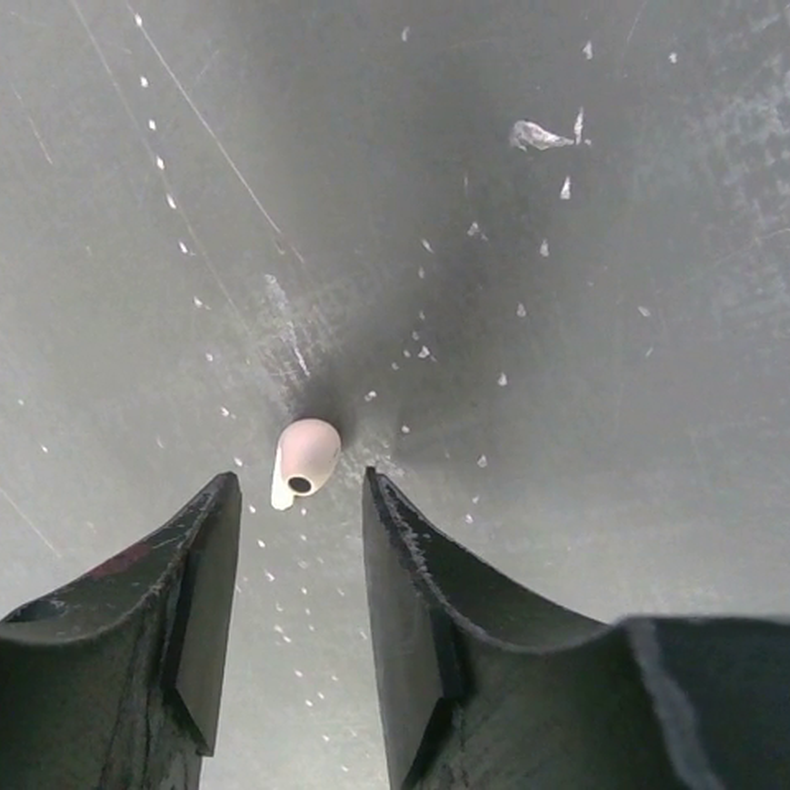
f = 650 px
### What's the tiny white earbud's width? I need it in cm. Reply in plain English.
Just about 1.4 centimeters.

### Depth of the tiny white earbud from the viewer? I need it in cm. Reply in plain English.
Approximately 15.4 centimeters.

